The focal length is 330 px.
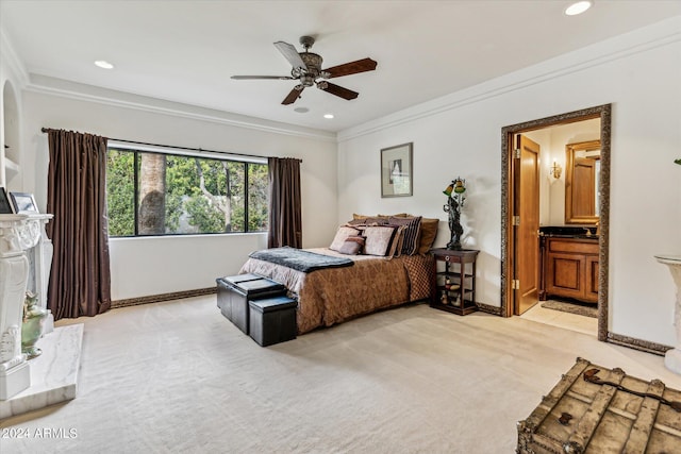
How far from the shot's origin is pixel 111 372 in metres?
2.44

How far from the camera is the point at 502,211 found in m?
3.72

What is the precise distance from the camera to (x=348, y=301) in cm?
348

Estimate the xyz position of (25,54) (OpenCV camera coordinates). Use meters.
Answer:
(-3.02, -1.65, 3.12)

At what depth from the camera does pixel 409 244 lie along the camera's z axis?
4.25m

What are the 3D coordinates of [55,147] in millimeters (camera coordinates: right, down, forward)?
(-3161, -886, 3623)

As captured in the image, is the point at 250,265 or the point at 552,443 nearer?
the point at 552,443

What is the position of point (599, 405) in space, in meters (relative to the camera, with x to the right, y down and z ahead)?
(0.98, 0.68, 1.23)

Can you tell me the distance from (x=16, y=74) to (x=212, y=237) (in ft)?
8.84

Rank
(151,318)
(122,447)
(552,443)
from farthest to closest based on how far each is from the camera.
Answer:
(151,318) > (122,447) > (552,443)

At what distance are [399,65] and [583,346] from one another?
124 inches

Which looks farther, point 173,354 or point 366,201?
point 366,201

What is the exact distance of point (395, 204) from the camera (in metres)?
5.09

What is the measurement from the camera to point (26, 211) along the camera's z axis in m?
2.84

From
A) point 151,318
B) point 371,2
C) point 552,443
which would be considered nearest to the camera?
point 552,443

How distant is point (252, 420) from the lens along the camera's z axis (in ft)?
6.15

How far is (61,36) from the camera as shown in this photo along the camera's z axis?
2.79m

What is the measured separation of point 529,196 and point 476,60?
1.77m

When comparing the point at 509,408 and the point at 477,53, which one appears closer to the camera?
the point at 509,408

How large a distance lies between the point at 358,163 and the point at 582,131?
10.9ft

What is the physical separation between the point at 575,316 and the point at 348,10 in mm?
3963

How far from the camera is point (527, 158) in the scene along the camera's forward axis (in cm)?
396

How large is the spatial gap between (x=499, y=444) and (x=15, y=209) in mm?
3553
